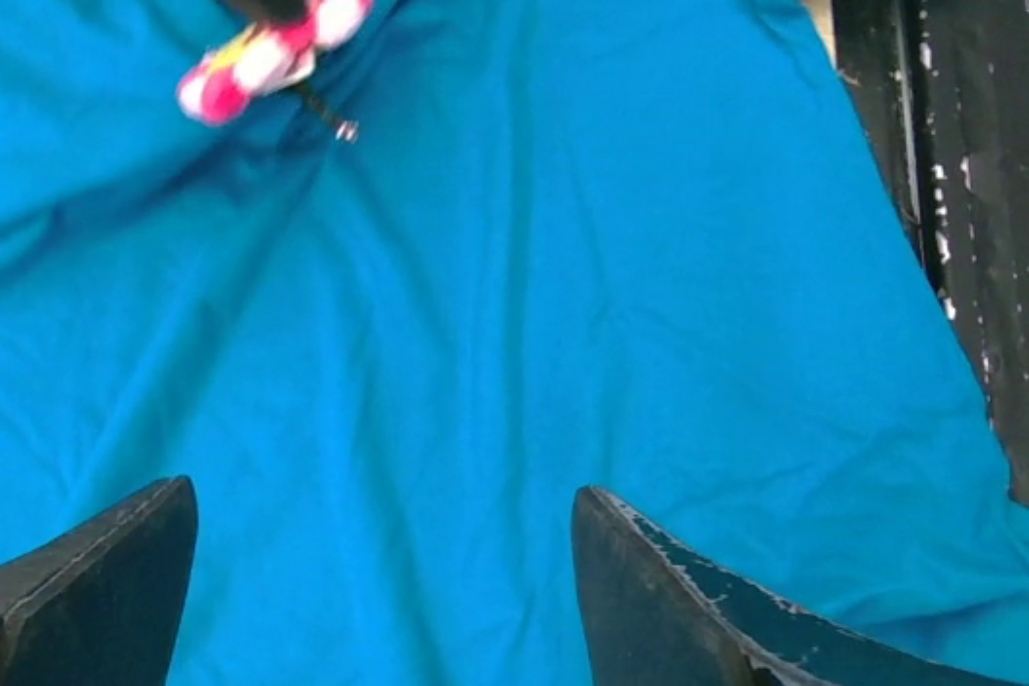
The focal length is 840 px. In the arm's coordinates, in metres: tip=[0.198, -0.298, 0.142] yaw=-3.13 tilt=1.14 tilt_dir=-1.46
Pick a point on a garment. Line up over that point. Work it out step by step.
Garment: pixel (20, 295)
Where the gripper would land: (490, 556)
Error right in the image: about -0.179 m
Error up in the image: about 0.100 m
Image right, in the arm's axes = (cos(yaw), sin(yaw)) = (cos(-3.13), sin(-3.13)) = (-1.000, -0.012)
Image up, in the arm's axes = (-sin(yaw), cos(yaw)) = (0.012, -1.000)
Move = error right * image right + error up * image up = -0.179 * (-1.000, -0.012) + 0.100 * (0.012, -1.000) = (0.180, -0.098) m
Target = tip + move = (0.198, -0.298) + (0.180, -0.098) = (0.378, -0.396) m
Distance to move = sqrt(0.180^2 + (-0.098)^2) = 0.205 m
Lined up to begin with (within 0.02 m)? 0.205 >= 0.02, so no
